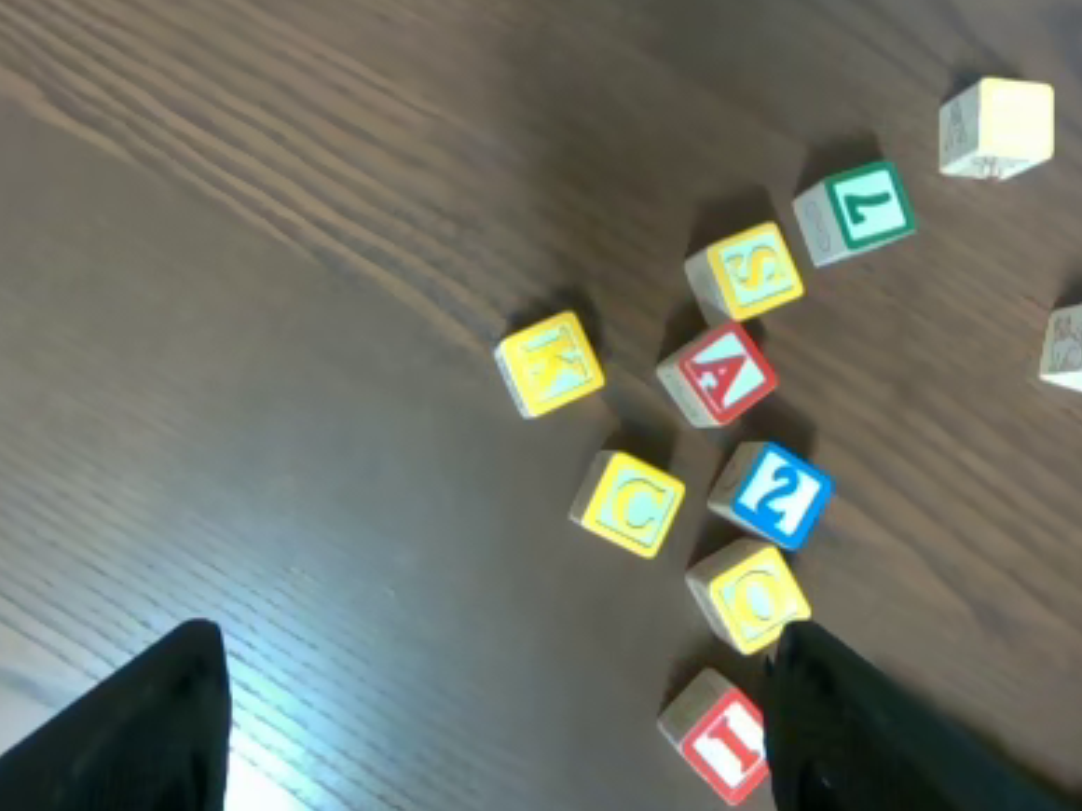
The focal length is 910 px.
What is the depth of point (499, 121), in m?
0.368
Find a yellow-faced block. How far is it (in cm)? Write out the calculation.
Location: (742, 269)
Edge pixels: (698, 295), (788, 256)
Size in pixels = √((788 − 698)² + (295 − 256)²) = 98 px
True size ≈ 3.6 cm
Depth = focal length × true size ÷ size in pixels = 910 × 3.6 ÷ 98 = 33.4 cm
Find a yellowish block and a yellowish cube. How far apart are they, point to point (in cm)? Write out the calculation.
Yellowish block: pixel (996, 118), depth ≈ 35.2 cm
Yellowish cube: pixel (549, 364), depth ≈ 32.9 cm
Difference across the image ≈ 20.0 cm
Depth difference = 35.2 − 32.9 = 2.3 cm
Straight-line distance = √(difference across the image² + depth difference²) = √(20.0² + 2.3²) = 20.1 cm
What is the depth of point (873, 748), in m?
0.069
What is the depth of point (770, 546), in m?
0.329
